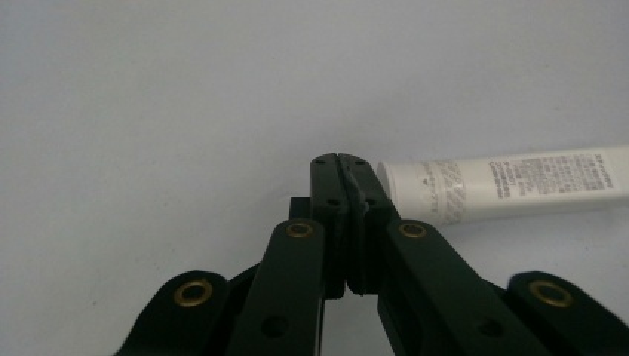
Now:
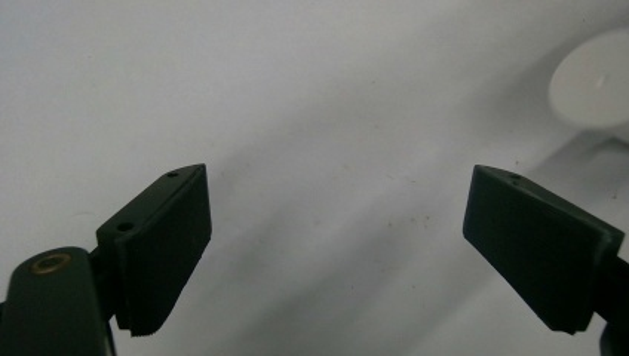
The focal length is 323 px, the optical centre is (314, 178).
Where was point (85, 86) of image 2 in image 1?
[270, 80]
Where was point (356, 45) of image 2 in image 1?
[521, 28]
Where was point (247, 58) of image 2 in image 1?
[413, 47]
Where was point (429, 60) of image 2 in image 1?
[604, 36]
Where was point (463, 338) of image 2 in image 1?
out of view
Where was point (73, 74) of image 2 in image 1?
[258, 70]
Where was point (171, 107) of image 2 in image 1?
[349, 95]
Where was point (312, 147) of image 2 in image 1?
[490, 128]
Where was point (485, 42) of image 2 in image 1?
out of view
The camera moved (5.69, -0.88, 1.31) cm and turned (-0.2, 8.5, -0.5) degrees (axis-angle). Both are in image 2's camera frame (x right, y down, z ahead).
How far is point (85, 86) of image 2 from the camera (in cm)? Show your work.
Same point in image 1: (270, 80)
Lens distortion: small
Corrected for the turn = (270, 80) rotated by (0.2, -8.5, 0.5) degrees = (221, 75)
Parallax in x = 221 - 85 = 136 px
Pixels from centre = 221 - 314 = -93 px
Depth = (focal length * move right - pixels from centre * move ahead) / parallax = (323 * 5.69 - (-93) * 1.31) / 136 = (1837.87 - (-121.83)) / 136 = 1959.7 / 136 = 14.4 cm
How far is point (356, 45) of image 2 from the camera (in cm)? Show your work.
Same point in image 1: (521, 28)
Lens distortion: small
Corrected for the turn = (521, 28) rotated by (0.2, -8.5, 0.5) degrees = (460, 40)
Parallax in x = 460 - 356 = 104 px
Pixels from centre = 460 - 314 = 146 px
Depth = (focal length * move right - pixels from centre * move ahead) / parallax = (323 * 5.69 - 146 * 1.31) / 104 = (1837.87 - 191.26) / 104 = 1646.61 / 104 = 15.8 cm
